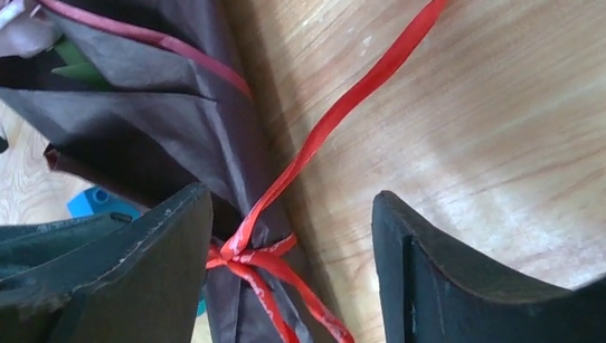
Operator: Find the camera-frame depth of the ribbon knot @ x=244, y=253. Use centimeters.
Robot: The depth is 19.1 cm.
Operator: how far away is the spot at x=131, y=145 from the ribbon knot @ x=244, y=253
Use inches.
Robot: Just about 2.5 in.
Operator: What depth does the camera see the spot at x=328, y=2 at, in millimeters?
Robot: The camera is 170 mm from the spot at x=328, y=2.
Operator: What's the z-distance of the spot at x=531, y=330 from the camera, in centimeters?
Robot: Approximately 4.6 cm.
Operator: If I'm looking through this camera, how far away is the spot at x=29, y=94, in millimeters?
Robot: I'd estimate 188 mm.
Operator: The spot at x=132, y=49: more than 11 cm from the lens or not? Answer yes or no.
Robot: yes
